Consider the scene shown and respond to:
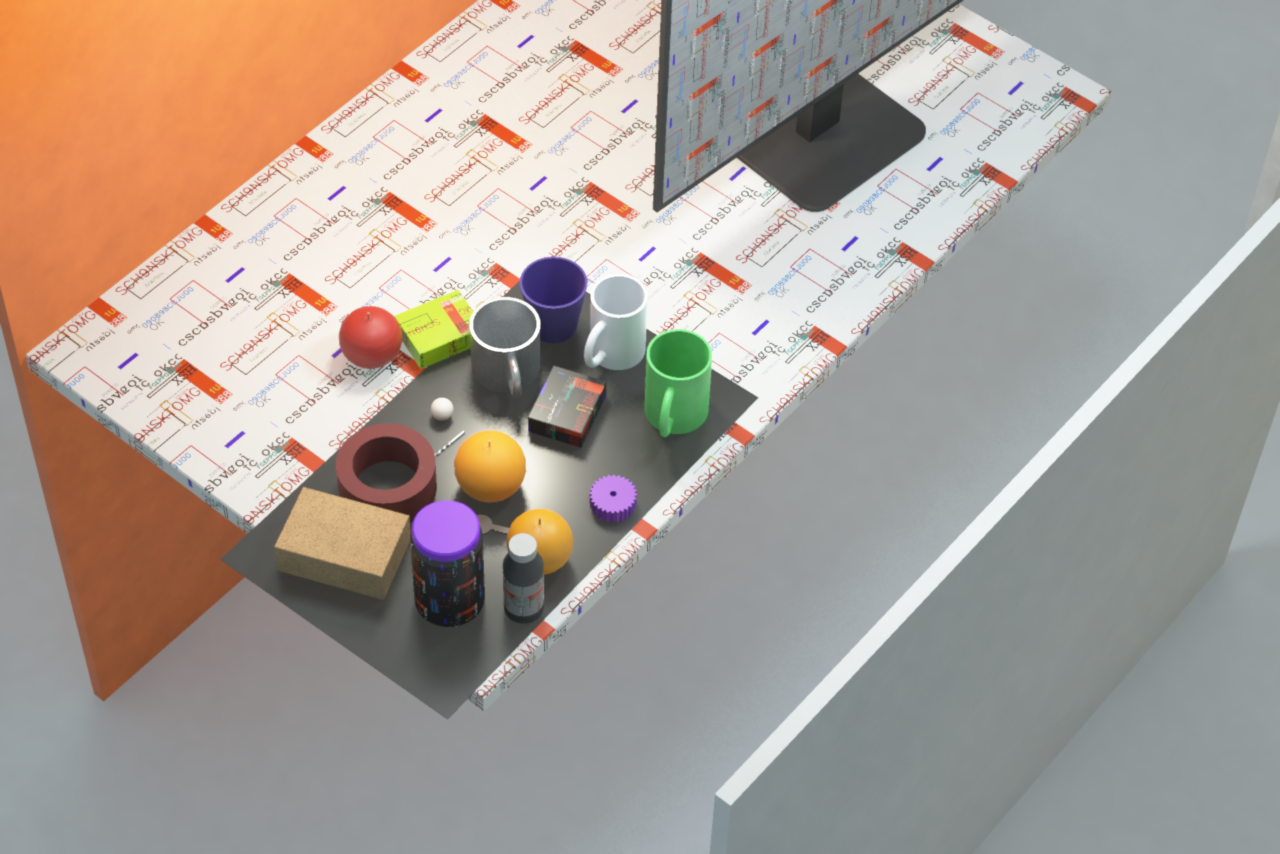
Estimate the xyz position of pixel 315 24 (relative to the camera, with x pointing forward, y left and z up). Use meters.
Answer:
(3.375, 0.401, 0.497)

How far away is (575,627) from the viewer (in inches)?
156.22

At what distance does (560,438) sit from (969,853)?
3.145 ft

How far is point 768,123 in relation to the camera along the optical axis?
3.362 meters

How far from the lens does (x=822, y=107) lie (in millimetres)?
3460

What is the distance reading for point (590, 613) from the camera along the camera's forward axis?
3983 millimetres

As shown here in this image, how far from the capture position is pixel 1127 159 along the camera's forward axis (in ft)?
14.961

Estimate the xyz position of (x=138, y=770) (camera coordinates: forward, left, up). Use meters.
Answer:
(3.806, 0.698, -0.478)

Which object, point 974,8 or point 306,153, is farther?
point 974,8

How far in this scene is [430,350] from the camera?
324.7 cm

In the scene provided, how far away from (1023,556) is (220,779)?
1281 millimetres

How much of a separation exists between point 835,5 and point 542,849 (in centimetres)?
123.2

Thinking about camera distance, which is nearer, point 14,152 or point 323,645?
point 14,152

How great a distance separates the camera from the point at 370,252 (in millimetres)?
3376

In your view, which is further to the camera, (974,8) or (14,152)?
(974,8)

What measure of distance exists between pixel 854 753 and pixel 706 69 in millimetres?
810

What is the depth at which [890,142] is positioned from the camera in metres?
3.497
